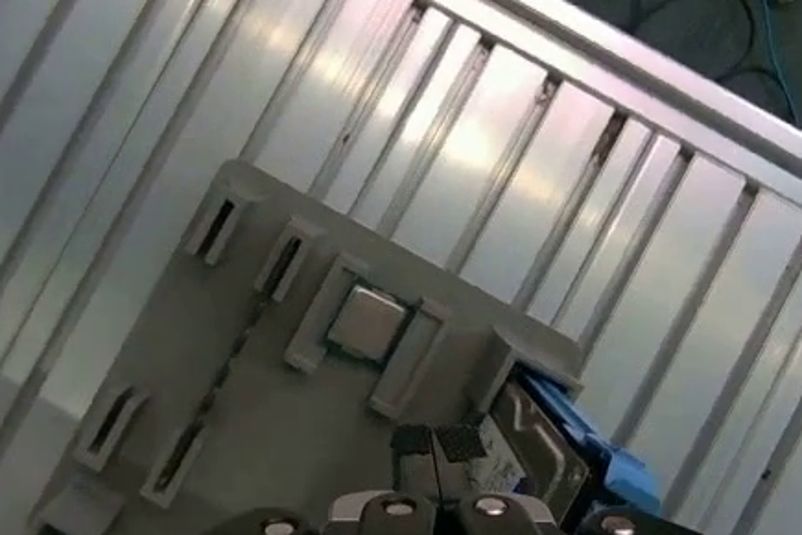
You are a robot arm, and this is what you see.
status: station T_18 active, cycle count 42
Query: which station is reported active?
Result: The active station is T_18.
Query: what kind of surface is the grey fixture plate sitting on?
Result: A grooved, silvery metal surface.
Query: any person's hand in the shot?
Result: No, none visible.
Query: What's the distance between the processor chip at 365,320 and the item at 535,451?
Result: Between the processor chip at 365,320 and the item at 535,451, the distance is 0.118m.
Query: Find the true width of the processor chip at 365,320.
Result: The span of the processor chip at 365,320 from edge to edge is 0.031m.
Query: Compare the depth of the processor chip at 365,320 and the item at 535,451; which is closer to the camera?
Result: Out of the processor chip at 365,320 and the item at 535,451, closest to the camera is the item at 535,451.
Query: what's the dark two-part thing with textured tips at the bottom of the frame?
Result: It looks like the gripper's own fingers.
